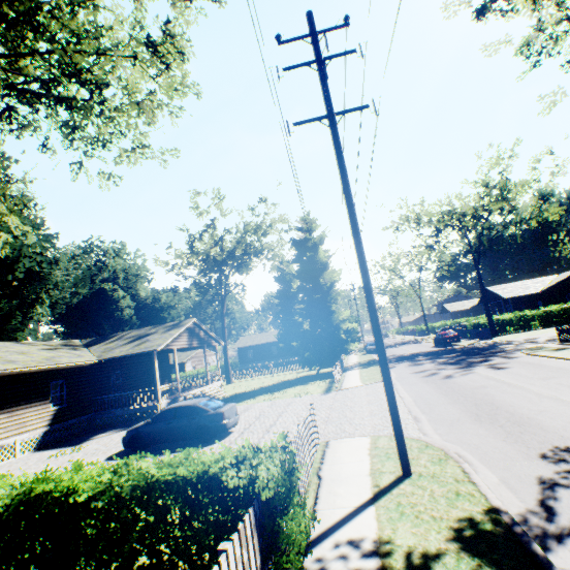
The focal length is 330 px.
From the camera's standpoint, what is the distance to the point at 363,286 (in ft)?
25.4

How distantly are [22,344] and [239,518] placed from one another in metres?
25.3

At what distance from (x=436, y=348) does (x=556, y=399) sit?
2798 cm

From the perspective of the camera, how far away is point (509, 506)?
17.8 feet

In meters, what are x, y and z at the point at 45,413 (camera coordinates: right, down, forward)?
(-13.61, 7.35, 19.24)

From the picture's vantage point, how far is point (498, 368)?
1808 cm

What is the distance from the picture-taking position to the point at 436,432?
9.59 m

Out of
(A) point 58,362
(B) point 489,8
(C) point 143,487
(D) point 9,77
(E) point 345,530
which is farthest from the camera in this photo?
(A) point 58,362

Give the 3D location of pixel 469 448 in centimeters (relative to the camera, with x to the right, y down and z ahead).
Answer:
(458, 406, 800)

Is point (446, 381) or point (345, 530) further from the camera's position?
point (446, 381)

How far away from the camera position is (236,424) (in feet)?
47.9

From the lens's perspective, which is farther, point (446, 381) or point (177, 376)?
point (177, 376)

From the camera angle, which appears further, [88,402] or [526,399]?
[88,402]

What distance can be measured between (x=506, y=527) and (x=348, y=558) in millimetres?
2386

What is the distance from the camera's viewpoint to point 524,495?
18.6ft

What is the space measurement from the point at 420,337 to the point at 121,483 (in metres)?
71.5

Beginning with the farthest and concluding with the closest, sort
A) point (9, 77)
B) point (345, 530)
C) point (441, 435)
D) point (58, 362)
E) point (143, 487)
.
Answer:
point (58, 362) → point (9, 77) → point (441, 435) → point (345, 530) → point (143, 487)

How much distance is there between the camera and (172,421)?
45.2 ft

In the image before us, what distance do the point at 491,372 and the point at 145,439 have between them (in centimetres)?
1725

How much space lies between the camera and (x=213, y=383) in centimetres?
2945

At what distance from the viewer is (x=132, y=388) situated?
87.4 feet

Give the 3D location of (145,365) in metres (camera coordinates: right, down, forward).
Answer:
(-11.97, 6.90, 28.73)

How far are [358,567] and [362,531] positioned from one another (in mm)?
852
